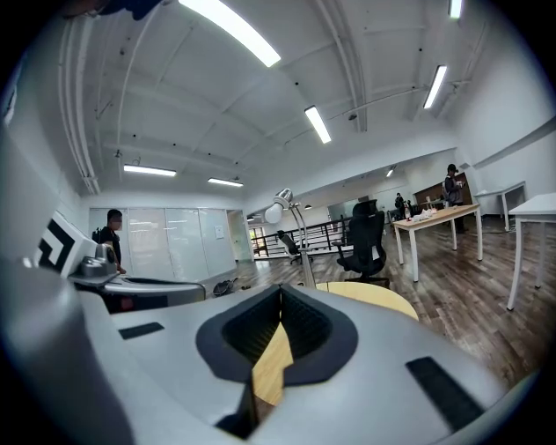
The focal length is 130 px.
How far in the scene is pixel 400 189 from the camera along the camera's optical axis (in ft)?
14.296

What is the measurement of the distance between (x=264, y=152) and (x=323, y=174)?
2.089 metres

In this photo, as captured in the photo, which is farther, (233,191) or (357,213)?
(233,191)

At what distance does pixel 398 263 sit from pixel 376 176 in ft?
15.849

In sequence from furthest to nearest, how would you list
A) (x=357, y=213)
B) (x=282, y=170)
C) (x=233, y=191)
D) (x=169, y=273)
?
(x=233, y=191) > (x=282, y=170) > (x=169, y=273) > (x=357, y=213)

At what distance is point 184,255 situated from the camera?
360.8 centimetres

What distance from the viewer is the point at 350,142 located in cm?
335.5

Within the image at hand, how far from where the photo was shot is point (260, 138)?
3.488m

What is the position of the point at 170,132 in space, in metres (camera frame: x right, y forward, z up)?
(-2.633, 2.320, 2.174)

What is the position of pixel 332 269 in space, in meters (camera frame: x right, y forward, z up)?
(1.161, 2.668, -1.007)

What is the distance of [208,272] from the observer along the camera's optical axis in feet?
13.470

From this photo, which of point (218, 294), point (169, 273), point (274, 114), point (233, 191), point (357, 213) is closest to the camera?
point (357, 213)

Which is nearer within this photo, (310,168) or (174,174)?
(174,174)

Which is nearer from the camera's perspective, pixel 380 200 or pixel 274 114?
pixel 274 114

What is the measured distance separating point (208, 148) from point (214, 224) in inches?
103.94

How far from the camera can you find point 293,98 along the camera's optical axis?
2.265m

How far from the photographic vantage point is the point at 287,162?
4.626 metres

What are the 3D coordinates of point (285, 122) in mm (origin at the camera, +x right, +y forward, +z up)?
(199, 3031, 2641)

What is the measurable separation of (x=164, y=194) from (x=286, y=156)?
436.4cm

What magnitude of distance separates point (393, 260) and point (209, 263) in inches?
202.33

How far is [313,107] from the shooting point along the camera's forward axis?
5.528 ft

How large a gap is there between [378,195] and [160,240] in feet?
27.416

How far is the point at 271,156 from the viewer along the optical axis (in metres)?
4.459
